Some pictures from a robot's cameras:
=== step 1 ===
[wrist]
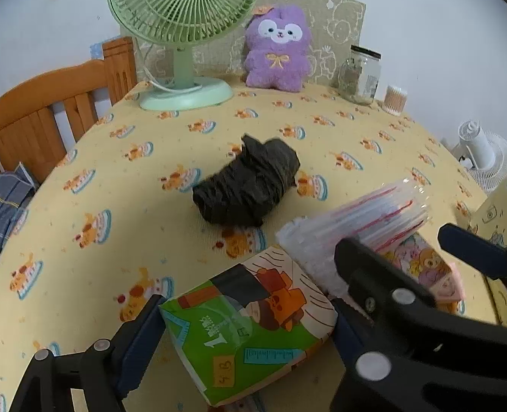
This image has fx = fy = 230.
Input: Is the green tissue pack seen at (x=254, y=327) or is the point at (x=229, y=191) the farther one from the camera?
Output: the point at (x=229, y=191)
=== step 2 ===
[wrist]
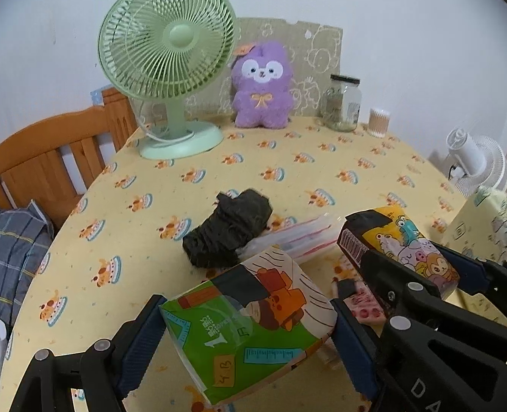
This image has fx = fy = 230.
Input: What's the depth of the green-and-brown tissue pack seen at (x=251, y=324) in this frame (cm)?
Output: about 8.9 cm
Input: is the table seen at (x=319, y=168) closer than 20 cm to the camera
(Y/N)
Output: N
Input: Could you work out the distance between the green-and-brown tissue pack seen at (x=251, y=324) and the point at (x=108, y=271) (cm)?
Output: about 17.8 cm
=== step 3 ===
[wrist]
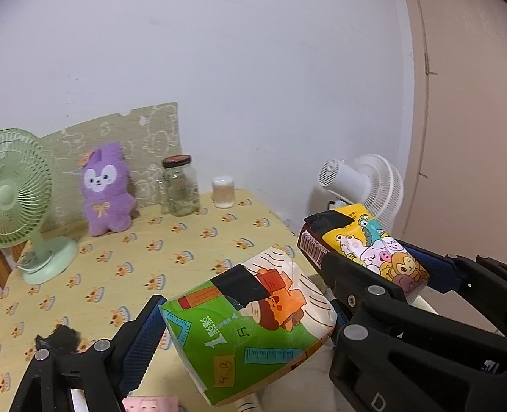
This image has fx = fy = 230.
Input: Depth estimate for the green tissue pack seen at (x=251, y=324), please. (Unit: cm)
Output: about 8.9 cm
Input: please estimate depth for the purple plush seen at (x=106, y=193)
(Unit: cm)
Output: about 46.5 cm
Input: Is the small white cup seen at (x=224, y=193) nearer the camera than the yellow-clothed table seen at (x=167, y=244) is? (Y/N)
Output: N
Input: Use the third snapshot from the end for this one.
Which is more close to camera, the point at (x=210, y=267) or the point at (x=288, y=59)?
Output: the point at (x=210, y=267)
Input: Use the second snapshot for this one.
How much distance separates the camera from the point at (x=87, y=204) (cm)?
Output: about 28.8 cm
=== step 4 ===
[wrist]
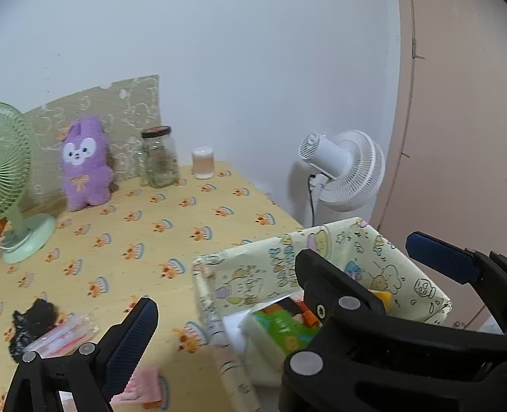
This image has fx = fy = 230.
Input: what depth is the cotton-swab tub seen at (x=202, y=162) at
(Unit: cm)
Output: about 55.9 cm
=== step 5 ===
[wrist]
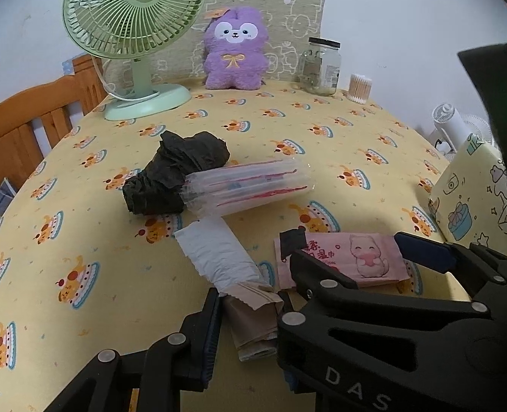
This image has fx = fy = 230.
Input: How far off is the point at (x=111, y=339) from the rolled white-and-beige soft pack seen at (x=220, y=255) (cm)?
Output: about 8.0 cm
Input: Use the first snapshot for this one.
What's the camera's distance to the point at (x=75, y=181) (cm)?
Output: about 19.4 cm
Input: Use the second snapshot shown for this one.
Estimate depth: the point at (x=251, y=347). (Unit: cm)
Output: about 8.2 cm
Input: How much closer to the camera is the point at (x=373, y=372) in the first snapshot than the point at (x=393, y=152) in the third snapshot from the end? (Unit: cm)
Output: 94.0 cm
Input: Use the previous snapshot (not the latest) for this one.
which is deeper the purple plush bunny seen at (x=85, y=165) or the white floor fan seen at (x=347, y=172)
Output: the white floor fan
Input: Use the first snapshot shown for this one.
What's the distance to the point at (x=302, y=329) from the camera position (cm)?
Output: about 9.0 cm
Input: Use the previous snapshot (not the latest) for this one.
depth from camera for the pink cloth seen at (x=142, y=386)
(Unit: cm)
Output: about 15.1 cm
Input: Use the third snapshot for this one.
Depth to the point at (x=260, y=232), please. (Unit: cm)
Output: about 47.9 cm
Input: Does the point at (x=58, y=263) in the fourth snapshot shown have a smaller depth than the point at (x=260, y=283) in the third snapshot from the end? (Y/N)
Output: N
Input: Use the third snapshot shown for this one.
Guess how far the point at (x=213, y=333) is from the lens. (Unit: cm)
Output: about 8.5 cm
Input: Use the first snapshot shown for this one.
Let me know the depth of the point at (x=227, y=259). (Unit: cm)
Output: about 14.5 cm
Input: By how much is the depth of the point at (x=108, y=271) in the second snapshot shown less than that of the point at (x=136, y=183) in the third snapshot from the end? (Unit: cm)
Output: 39.1 cm
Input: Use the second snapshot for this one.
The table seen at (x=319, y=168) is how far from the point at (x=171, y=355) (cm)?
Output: about 32.2 cm
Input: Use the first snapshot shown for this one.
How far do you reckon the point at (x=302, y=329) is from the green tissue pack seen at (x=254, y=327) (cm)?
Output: about 2.2 cm
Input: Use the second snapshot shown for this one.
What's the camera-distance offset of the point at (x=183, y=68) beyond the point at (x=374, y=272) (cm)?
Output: about 18.0 cm
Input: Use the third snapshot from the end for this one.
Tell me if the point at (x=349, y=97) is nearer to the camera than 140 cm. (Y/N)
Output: Y
